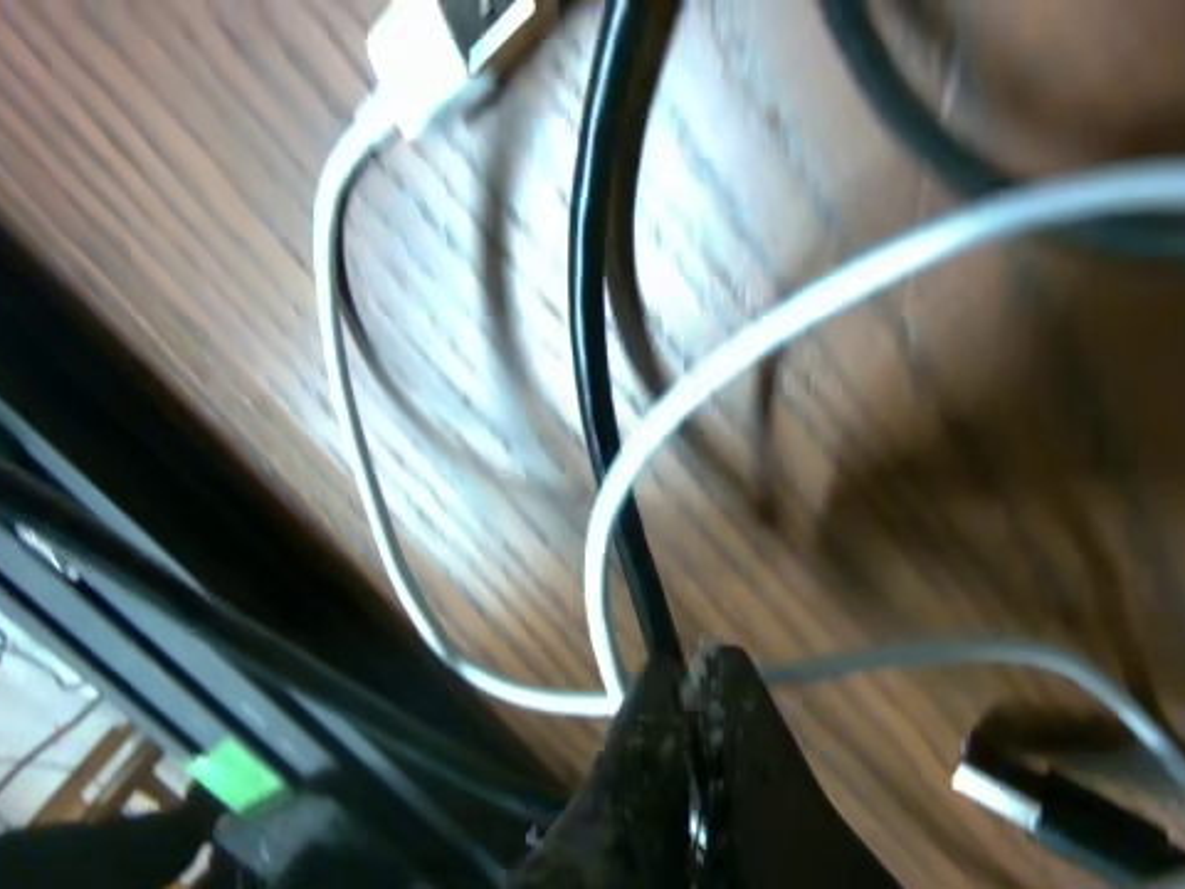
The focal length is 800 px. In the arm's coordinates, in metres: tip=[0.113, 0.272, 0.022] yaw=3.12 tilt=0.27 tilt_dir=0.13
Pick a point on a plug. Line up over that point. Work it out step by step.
Plug: at (445, 45)
Going straight down, the gripper lands at: (740, 555)
Gap right in the image ≈ -0.041 m
Gap up in the image ≈ 0.073 m
Image right, in the arm's axes = (cos(yaw), sin(yaw)) = (cos(3.12), sin(3.12)) = (-1.000, 0.022)
Image up, in the arm's axes = (-sin(yaw), cos(yaw)) = (-0.022, -1.000)
Move = gap right * image right + gap up * image up = -0.041 * (-1.000, 0.022) + 0.073 * (-0.022, -1.000) = (0.039, -0.074) m
Goal = tip + move = (0.113, 0.272) + (0.039, -0.074) = (0.152, 0.198) m
Length of the move = sqrt(0.039^2 + (-0.074)^2) = 0.084 m
Already lined up (within 0.02 m)? 0.084 >= 0.02, so no
